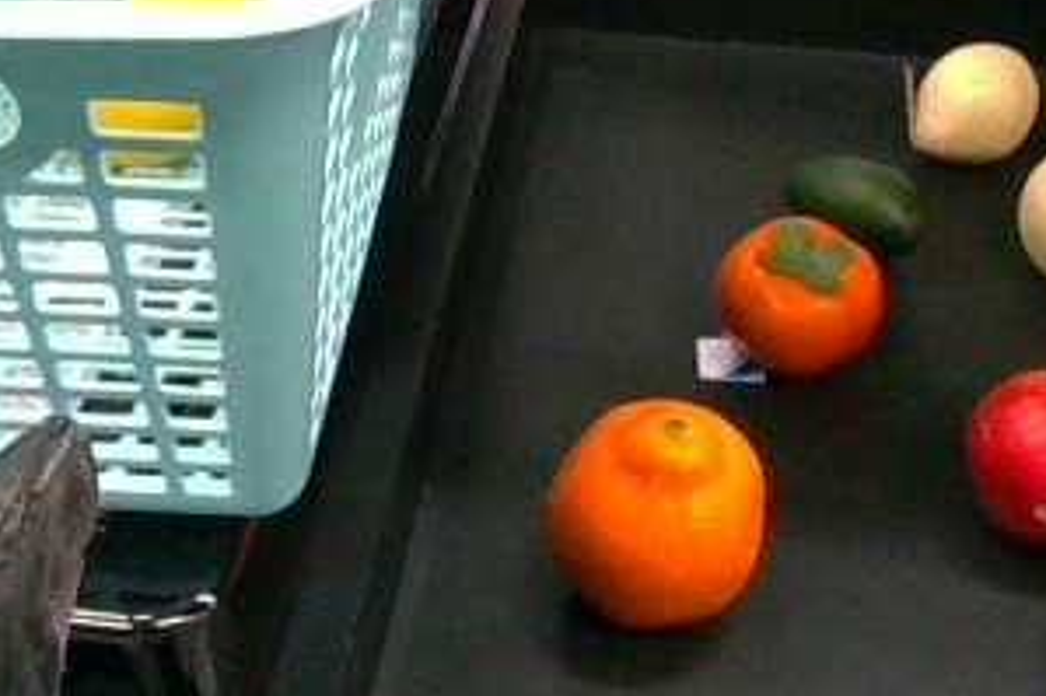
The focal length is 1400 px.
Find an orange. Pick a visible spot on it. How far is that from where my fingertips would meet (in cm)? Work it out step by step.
Where the fingertips would meet: at (644, 477), depth ≈ 10.2 cm
Orange: at (655, 515), depth ≈ 53.3 cm
Forward = object depth - fingertip depth = 53.3 - 10.2 = 43.1 cm
Right of the fingertips ≈ 4.2 cm
Down from the fingertips ≈ 10.6 cm
Distance = √(forward² + right² + down²) = √(43.1² + 4.2² + 10.6²) = 44.6 cm
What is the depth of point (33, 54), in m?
0.296
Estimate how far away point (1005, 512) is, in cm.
60.0
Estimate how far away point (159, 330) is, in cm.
37.0
